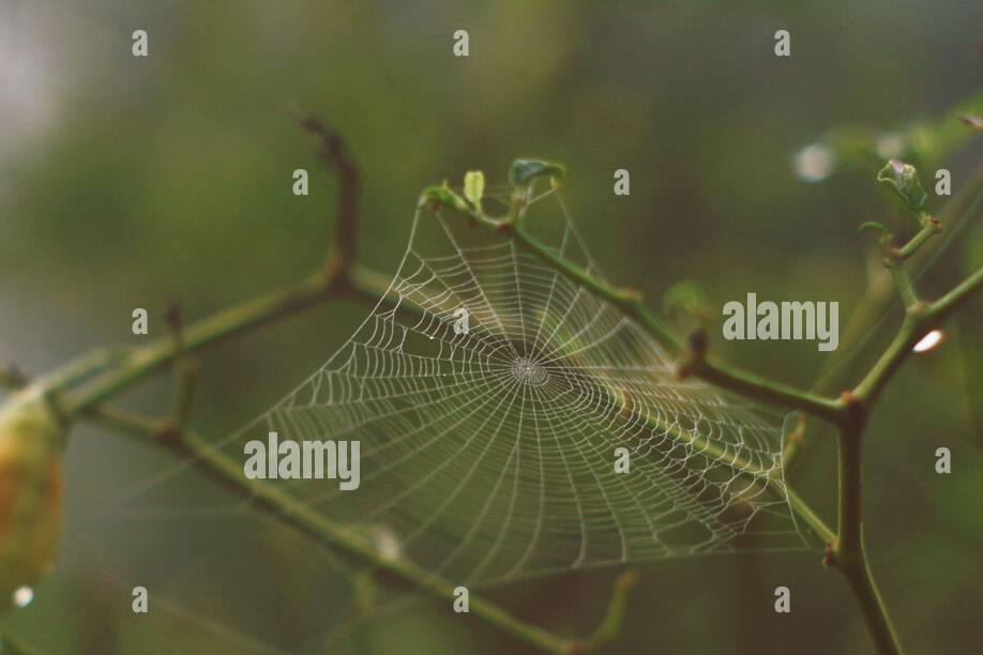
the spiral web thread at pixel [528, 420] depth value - 336 mm.
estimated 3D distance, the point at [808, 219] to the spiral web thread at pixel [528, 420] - 116 mm.
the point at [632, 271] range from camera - 409 mm.
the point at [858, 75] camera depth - 411 mm.
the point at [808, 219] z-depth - 413 mm.
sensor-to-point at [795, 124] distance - 415 mm.
